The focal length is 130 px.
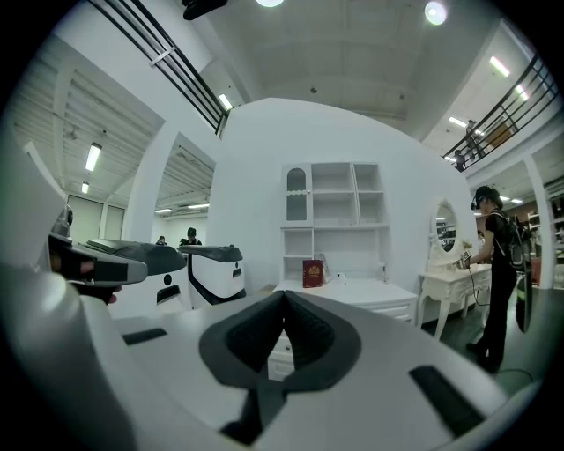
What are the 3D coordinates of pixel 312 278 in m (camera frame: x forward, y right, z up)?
(1.053, 0.233, -0.448)

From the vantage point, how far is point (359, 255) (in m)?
1.276

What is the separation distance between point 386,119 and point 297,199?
5.284 meters

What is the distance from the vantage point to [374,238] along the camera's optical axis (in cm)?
126.3

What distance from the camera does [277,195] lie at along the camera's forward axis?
1.575 meters

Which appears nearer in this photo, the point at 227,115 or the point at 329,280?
the point at 329,280

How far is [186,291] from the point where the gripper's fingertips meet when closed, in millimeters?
838

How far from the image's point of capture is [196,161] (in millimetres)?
2132

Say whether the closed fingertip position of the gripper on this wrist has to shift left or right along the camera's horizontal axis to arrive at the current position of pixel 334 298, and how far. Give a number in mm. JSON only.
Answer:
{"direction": "right", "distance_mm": 340}

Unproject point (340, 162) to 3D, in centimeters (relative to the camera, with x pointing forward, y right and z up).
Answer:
(120.5, 56.3, 63.3)

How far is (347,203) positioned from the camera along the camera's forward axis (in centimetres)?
136.8

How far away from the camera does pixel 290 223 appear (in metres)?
1.214

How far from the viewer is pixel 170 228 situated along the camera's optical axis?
5.177 metres

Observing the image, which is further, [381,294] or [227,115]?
[227,115]

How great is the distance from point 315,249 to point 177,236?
246.63 inches

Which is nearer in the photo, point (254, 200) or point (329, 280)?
point (329, 280)

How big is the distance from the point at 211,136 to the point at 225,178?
0.840m

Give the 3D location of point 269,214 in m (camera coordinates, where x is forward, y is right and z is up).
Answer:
(1.564, -0.183, 0.129)

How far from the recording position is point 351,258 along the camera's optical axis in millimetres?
1291

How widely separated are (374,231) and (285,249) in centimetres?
98.6

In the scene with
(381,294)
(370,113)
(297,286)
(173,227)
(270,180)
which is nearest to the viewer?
(381,294)

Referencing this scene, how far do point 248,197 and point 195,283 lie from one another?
115.3cm

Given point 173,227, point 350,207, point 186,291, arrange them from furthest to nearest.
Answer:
point 173,227
point 350,207
point 186,291

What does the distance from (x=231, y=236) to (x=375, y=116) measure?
18.747ft

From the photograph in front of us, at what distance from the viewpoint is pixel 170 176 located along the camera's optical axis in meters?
2.525

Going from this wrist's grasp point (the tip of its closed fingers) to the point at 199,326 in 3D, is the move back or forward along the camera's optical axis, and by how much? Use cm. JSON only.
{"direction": "back", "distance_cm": 5.6}

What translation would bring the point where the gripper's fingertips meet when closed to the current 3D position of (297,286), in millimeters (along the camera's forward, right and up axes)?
(958, 116, -469)
